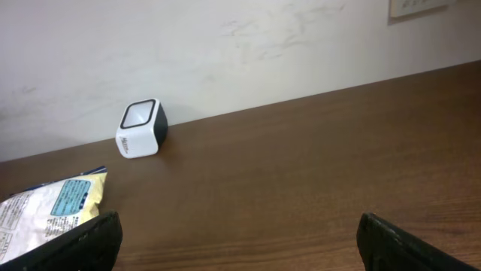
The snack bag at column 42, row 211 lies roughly 35.7 cm from the fingertips.
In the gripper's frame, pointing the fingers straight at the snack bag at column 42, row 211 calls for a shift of 26.5 cm left and 15.8 cm down.
